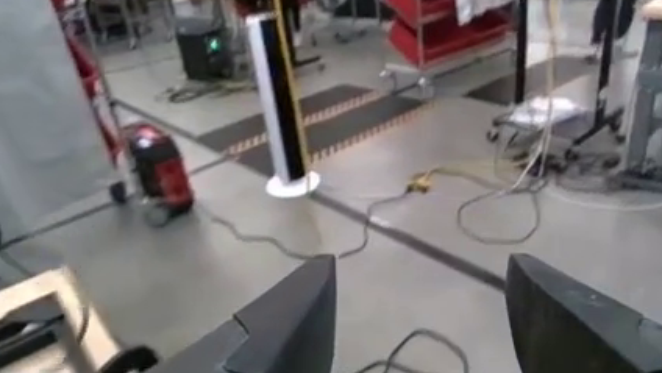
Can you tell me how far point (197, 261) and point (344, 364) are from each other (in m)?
0.963

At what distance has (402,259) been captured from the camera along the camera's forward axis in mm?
2136

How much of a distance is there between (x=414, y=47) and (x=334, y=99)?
771 mm

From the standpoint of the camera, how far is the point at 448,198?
2534mm

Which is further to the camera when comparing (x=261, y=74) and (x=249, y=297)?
(x=261, y=74)

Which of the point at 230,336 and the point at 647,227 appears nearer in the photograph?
the point at 230,336

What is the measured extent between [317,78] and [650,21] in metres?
3.063

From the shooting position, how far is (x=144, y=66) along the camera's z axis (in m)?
5.544

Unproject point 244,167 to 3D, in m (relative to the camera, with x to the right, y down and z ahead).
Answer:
(-0.531, -0.115, 3.194)

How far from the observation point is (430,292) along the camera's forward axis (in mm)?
1914

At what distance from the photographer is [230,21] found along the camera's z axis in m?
5.172

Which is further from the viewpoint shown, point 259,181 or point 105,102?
point 259,181

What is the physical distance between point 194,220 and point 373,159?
109.7 centimetres

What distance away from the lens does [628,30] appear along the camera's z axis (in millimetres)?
2500

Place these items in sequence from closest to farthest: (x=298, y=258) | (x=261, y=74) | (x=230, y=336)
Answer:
(x=230, y=336) < (x=298, y=258) < (x=261, y=74)

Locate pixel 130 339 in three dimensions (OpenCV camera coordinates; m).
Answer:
(-0.738, 0.566, 1.915)

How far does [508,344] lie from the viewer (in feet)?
5.350

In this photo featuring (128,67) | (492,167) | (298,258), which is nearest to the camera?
(298,258)

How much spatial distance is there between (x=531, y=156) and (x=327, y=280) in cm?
285.3

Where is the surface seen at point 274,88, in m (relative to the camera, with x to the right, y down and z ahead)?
(-0.281, -0.493, 2.576)

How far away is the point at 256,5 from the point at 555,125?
9.926 feet

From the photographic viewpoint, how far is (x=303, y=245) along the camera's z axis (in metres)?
2.318

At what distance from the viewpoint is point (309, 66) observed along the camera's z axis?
204.69 inches
